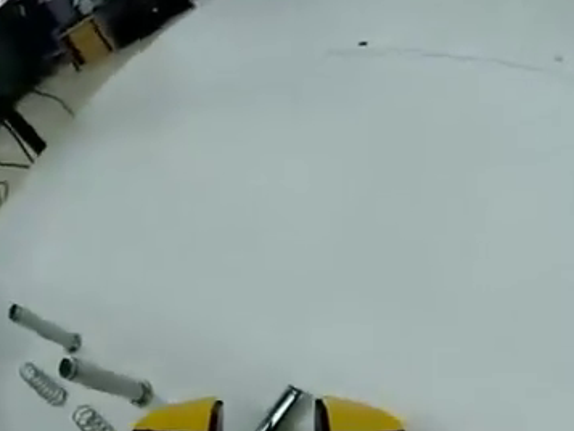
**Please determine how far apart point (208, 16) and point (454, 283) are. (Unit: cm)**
70.6 cm

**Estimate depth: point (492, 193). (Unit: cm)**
17.8 cm

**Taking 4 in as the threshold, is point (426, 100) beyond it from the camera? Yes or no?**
yes

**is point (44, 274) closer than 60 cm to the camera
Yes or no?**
yes

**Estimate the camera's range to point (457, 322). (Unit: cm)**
14.1 cm

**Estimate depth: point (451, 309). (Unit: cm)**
14.6 cm

